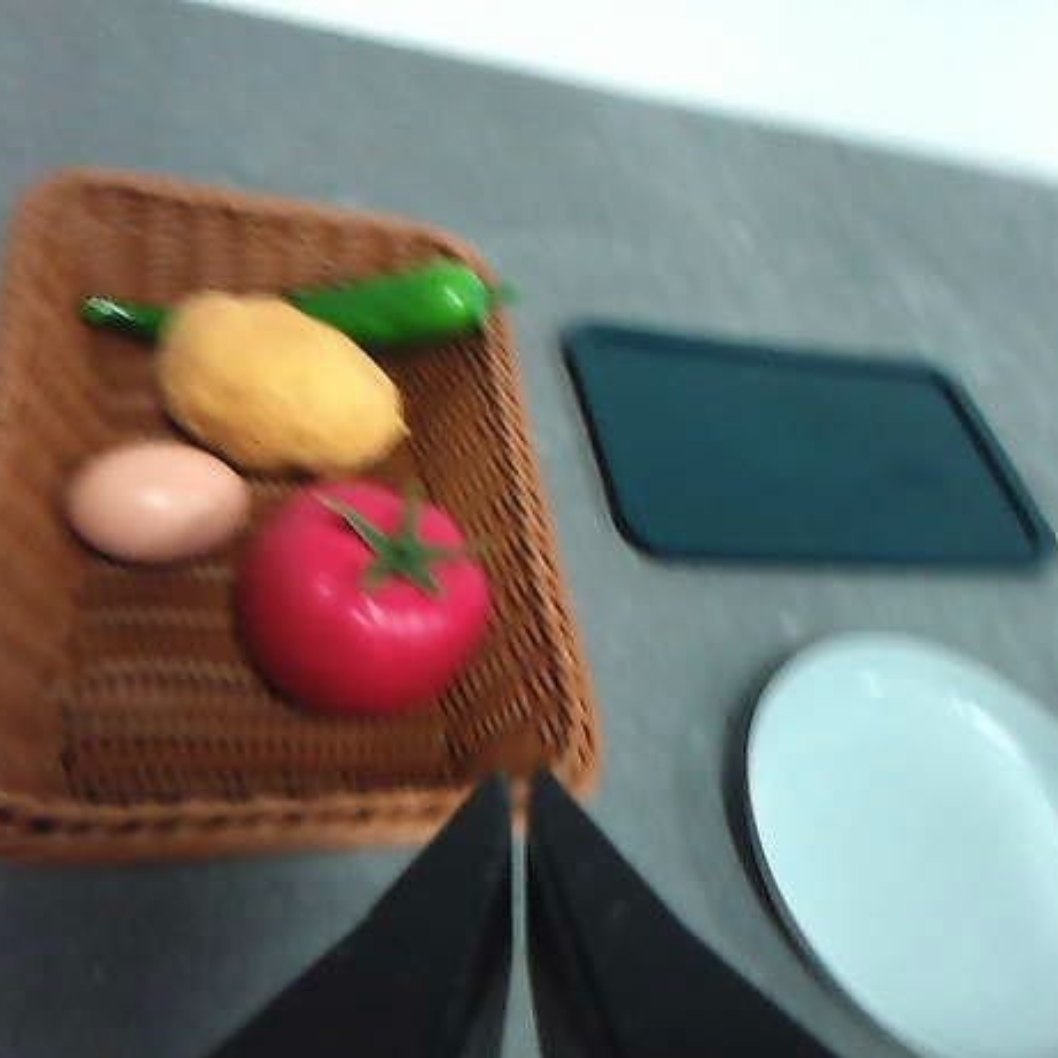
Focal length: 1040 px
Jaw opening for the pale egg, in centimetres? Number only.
4.3

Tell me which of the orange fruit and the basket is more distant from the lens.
orange fruit

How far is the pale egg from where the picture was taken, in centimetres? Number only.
35.7

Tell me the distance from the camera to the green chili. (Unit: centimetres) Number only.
43.9

